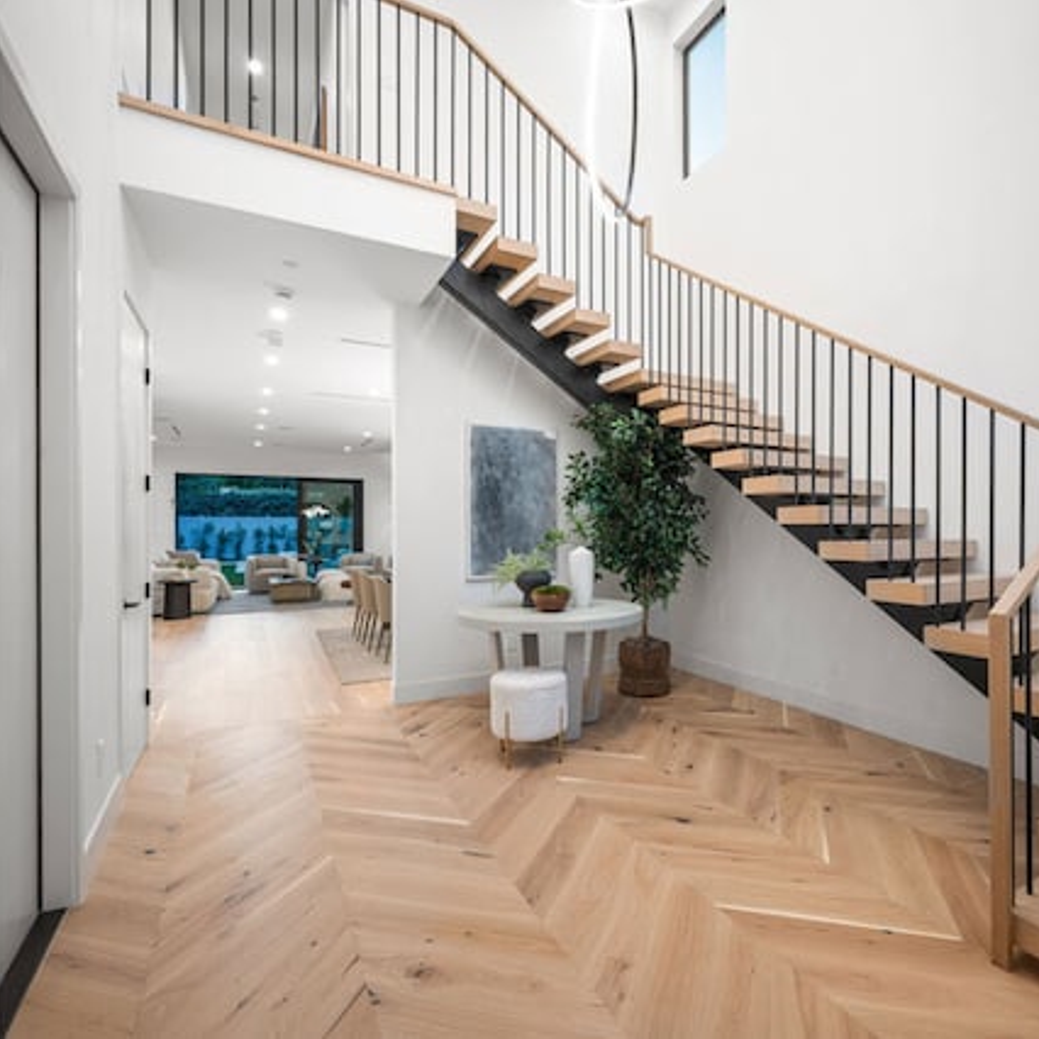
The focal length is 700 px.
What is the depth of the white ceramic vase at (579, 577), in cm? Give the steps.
Edges: (580, 545), (580, 607)
Physical span ≈ 37.8 cm
Span in the image = 607 - 545 = 62 px
Distance from the camera = focal length × physical span / span in the image = 700 × 37.8 / 62 = 426.8 cm
